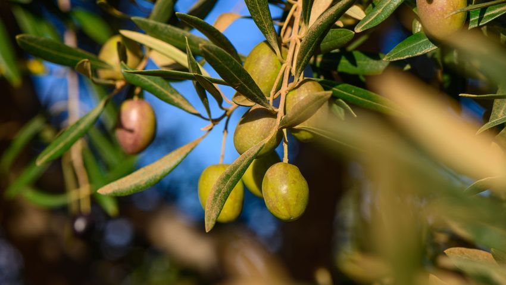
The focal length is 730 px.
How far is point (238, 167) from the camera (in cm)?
23.2
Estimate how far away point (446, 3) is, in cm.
22.3
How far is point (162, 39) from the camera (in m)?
0.282
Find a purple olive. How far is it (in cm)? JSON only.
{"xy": [136, 126], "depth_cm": 30.6}
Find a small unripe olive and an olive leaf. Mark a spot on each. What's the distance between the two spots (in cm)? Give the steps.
Small unripe olive: pixel (313, 118), depth ≈ 23.2 cm
Olive leaf: pixel (149, 172), depth ≈ 27.4 cm
Difference in the image plane ≈ 6.1 cm
Depth difference = 27.4 - 23.2 = 4.2 cm
Straight-line distance = sqrt(difference in the image plane^2 + depth difference^2) = sqrt(6.1^2 + 4.2^2) = 7.4 cm
